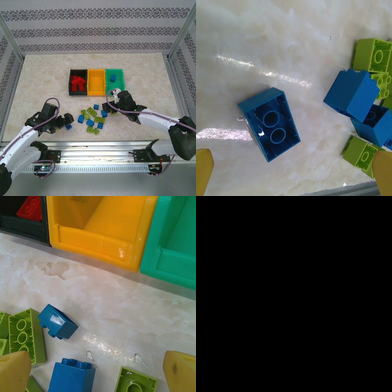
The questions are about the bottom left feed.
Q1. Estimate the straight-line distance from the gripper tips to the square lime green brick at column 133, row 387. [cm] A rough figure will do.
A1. 7 cm

